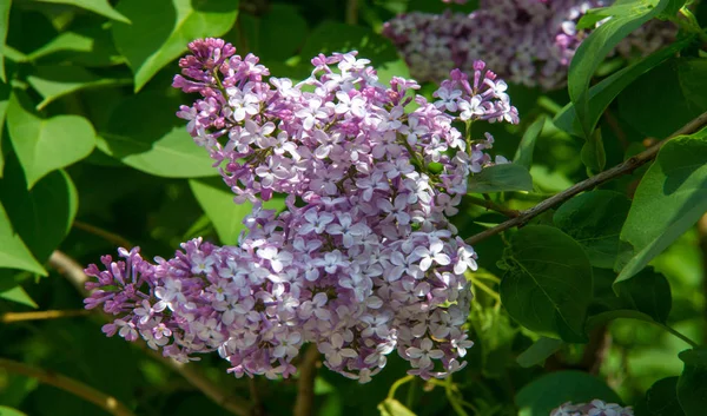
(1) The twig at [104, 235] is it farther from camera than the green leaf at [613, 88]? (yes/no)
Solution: Yes.
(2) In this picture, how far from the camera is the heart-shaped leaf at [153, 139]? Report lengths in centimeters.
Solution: 69 cm.
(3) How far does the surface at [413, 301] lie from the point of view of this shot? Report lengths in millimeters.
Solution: 482 mm.
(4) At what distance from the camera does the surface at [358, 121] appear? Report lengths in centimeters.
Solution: 49 cm.
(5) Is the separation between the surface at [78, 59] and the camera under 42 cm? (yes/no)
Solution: No.
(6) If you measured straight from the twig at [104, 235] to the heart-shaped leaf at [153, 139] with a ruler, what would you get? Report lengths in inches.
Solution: 3 in.
